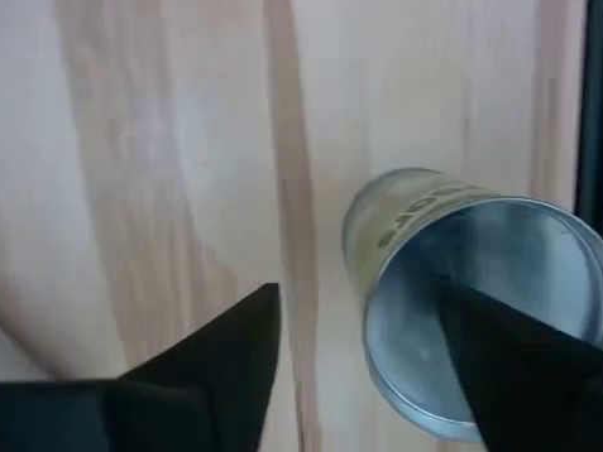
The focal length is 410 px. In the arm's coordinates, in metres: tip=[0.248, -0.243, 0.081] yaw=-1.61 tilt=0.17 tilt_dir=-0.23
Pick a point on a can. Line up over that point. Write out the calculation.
Can: pixel (432, 226)
Going straight down, the gripper lands at: (360, 300)
Offset right in the image ≈ 0.020 m
Offset up in the image ≈ 0.019 m
Image right, in the arm's axes = (cos(yaw), sin(yaw)) = (cos(-1.61), sin(-1.61)) = (-0.039, -0.999)
Image up, in the arm's axes = (-sin(yaw), cos(yaw)) = (0.999, -0.039)
Move = offset right * image right + offset up * image up = 0.020 * (-0.039, -0.999) + 0.019 * (0.999, -0.039) = (0.018, -0.021) m
Goal = tip + move = (0.248, -0.243) + (0.018, -0.021) = (0.266, -0.264) m
Distance to move = sqrt(0.018^2 + (-0.021)^2) = 0.028 m
Lined up before the move (within 0.02 m)? 0.028 >= 0.02, so no
